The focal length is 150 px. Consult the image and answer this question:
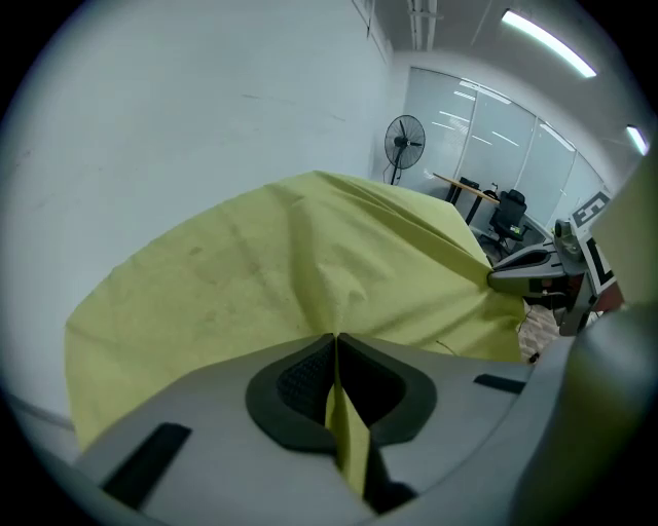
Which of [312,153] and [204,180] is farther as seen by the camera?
[312,153]

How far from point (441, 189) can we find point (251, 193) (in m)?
2.818

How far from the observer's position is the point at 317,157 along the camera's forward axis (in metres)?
0.868

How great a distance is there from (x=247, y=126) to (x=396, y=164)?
2.128m

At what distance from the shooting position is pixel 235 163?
0.446m

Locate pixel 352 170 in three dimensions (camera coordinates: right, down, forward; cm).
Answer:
(22.8, -93.5, 148.0)

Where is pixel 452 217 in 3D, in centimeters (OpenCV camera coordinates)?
(35.9, -12.4, 37.8)

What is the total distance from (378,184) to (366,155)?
5.351 feet

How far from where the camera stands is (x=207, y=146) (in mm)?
330

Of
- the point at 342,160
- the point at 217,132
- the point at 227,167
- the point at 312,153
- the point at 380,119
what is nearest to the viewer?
the point at 217,132

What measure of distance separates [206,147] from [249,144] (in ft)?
0.560

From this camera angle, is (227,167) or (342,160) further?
(342,160)

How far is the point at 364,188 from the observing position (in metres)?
0.452

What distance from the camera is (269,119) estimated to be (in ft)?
1.553

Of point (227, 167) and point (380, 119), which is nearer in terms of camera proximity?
point (227, 167)

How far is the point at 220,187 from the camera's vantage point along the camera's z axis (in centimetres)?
43.2

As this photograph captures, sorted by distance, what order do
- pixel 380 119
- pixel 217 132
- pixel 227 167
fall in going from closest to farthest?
pixel 217 132 < pixel 227 167 < pixel 380 119

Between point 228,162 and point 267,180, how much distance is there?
202 millimetres

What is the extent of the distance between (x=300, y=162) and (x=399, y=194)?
0.585 metres

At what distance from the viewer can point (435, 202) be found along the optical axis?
1.460 feet

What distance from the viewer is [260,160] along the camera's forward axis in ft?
1.749

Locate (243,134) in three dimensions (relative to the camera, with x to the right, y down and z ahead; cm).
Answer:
(-30.5, -44.1, 41.3)

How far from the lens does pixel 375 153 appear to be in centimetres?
207.6
